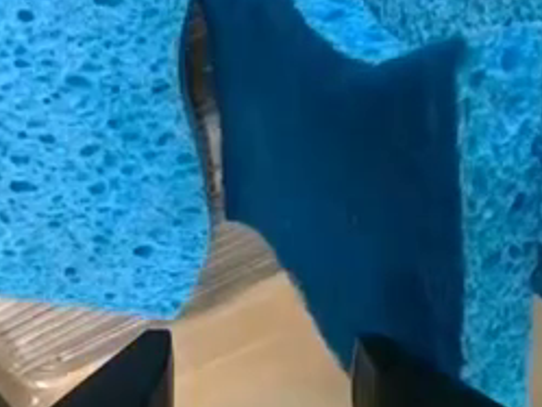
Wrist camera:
nearest to cam (the surface at (279, 162)|the surface at (364, 340)): surface at (364, 340)
camera-to-surface at (162, 207) distance (m): 0.180
the surface at (177, 38) camera distance (m): 0.164
